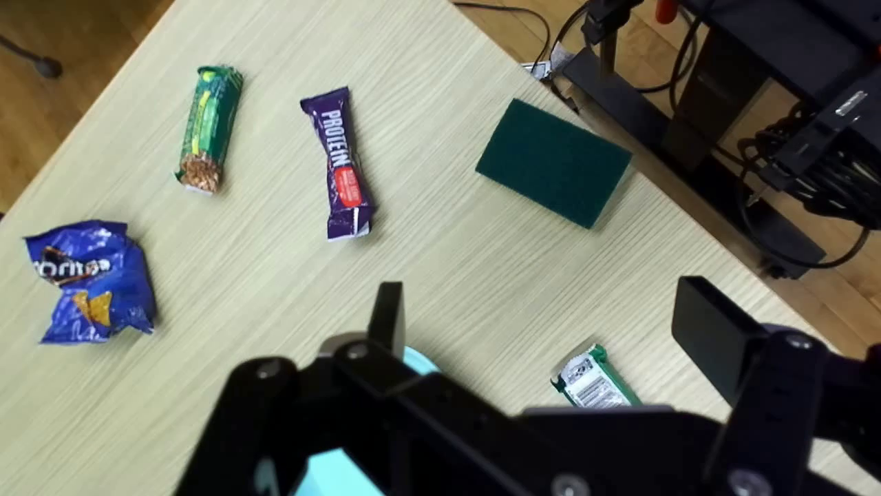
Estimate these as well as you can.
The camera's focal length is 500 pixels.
**How long is the green bar @ (210,127) in reality?**
Approx. 13.0 cm.

**Which has the larger distance to the camera, the green-and-white wrapped bar @ (595,381) or the green bar @ (210,127)?**
The green bar.

**how far between the green-topped sponge @ (554,163) and the purple protein bar @ (341,165)**
Approx. 18.8 cm.

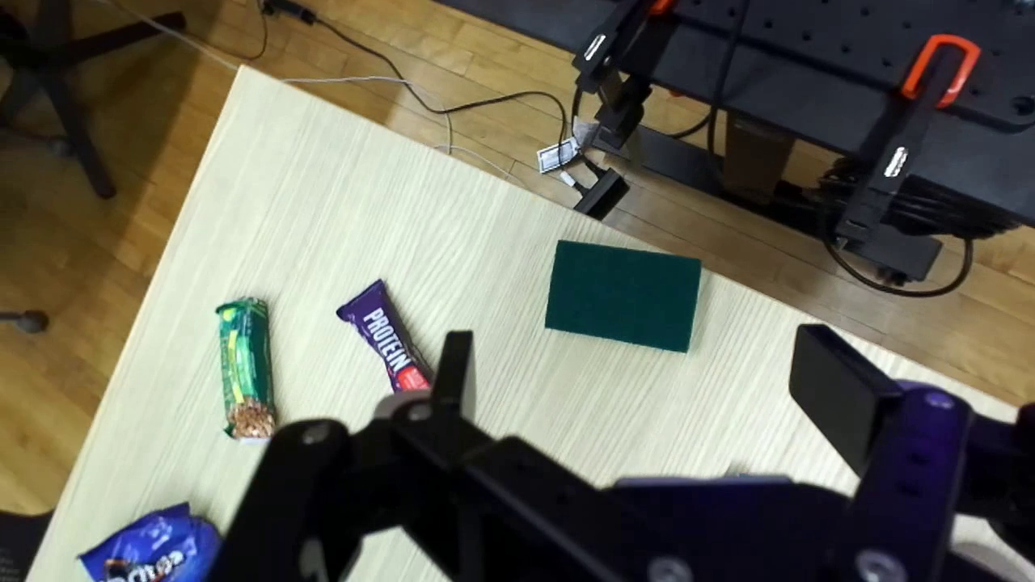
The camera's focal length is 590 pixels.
**Which has the larger distance to the camera, the black perforated platform @ (809,88) or the purple protein bar @ (386,335)?**
The purple protein bar.

**how far between the black perforated platform @ (809,88) and the purple protein bar @ (386,335)**
Approx. 36.2 cm.

